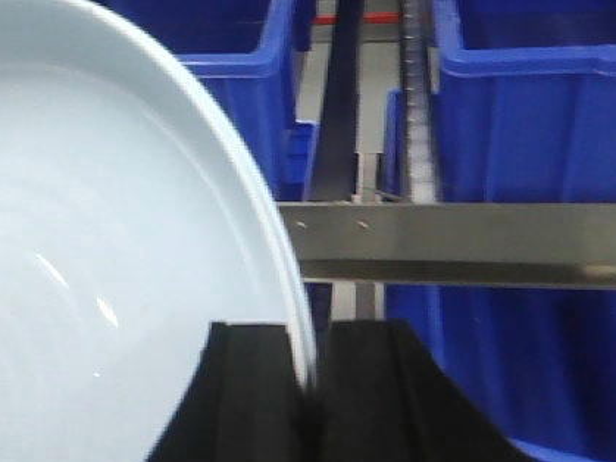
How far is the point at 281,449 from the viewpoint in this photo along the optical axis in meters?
0.089

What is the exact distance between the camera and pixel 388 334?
0.366 feet

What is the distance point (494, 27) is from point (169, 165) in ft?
3.013

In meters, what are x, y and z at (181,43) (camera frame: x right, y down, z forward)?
(-0.189, -0.281, 1.071)

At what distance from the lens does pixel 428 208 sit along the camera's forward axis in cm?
66.2

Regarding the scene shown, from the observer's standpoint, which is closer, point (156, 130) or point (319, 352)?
point (319, 352)

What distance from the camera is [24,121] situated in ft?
0.543

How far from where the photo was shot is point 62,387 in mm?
168

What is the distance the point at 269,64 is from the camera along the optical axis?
592 mm

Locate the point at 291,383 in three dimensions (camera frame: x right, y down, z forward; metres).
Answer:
(-0.002, 0.021, 0.102)

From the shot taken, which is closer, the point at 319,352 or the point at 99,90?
the point at 319,352

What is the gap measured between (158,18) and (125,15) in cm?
4.9

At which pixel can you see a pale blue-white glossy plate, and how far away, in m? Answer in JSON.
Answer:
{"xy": [25, 287], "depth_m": 0.170}

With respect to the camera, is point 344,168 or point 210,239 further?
point 344,168

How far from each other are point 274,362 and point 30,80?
98mm

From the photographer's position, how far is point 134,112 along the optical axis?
0.515 ft

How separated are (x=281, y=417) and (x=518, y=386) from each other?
1.078 m

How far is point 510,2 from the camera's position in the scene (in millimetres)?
1006
